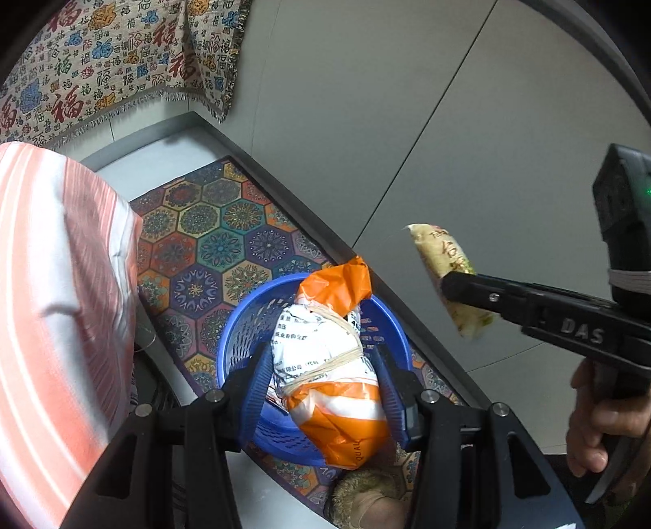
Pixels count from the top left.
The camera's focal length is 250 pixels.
Which object, point (202, 149) or point (411, 265), has more distance to the camera? -> Point (202, 149) is more distant.
Can you tell me whether point (324, 391) or point (395, 261) is closer to the camera? -> Point (324, 391).
Check whether the distance from the camera to point (408, 125) exceeds 770 mm. (yes/no) -> No
